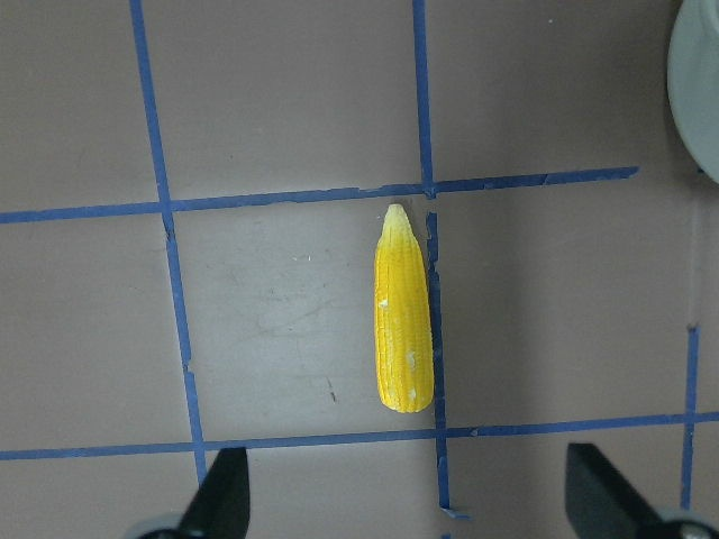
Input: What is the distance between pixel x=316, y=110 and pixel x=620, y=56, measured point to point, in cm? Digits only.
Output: 26.2
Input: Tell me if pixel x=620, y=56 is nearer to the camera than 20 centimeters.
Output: No
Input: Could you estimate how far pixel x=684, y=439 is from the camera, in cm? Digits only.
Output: 50.5
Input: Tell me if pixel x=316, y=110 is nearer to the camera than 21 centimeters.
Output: No
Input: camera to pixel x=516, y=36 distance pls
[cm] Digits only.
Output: 43.8
